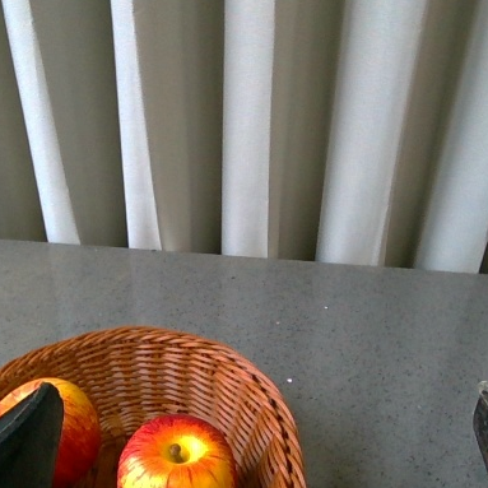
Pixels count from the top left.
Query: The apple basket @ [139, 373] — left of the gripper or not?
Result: yep
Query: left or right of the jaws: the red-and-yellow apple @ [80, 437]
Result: left
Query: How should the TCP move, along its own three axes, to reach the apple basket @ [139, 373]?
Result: left: 2.8 in, down: 7.7 in, forward: 9.9 in
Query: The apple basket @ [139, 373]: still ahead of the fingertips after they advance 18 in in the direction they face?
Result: nope
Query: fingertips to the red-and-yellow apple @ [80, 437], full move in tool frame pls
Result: left: 3.8 in, down: 6.7 in, forward: 6.2 in
